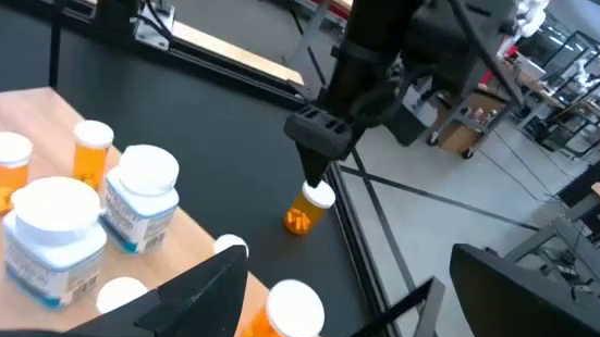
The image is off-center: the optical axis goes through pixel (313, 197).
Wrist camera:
Suppose the camera sits at the origin with axes x right, y down, z forward. Where, in inches, is the white bottle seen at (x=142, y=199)?

[-4.9, 0.1, 10.0]

